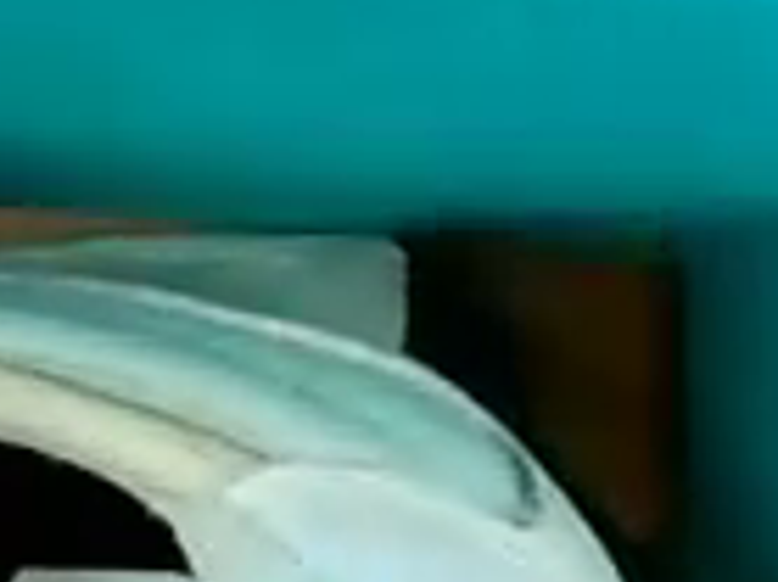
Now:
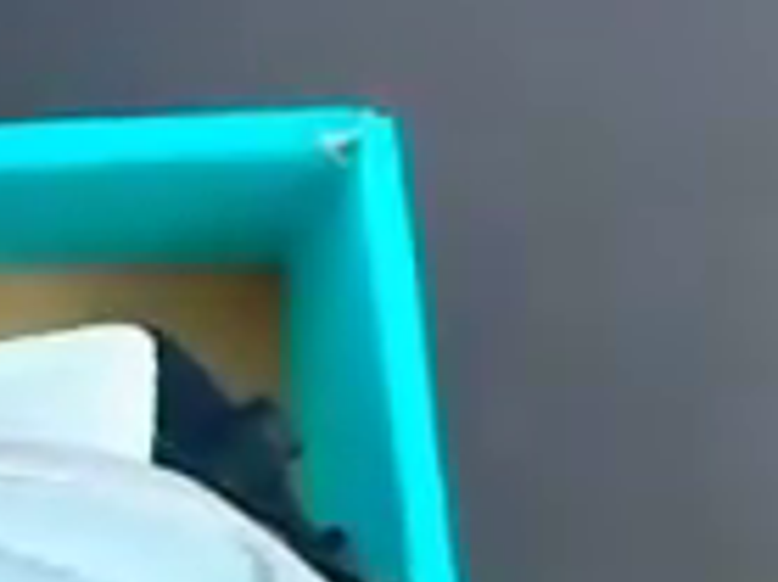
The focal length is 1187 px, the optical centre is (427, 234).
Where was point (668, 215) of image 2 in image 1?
out of view
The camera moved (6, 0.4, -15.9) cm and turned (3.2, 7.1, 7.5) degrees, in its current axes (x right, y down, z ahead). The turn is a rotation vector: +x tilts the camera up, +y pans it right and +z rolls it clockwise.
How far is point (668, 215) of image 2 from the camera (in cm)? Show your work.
Match in image 1: out of view, so can't triangulate
Estimated depth: about 37.8 cm
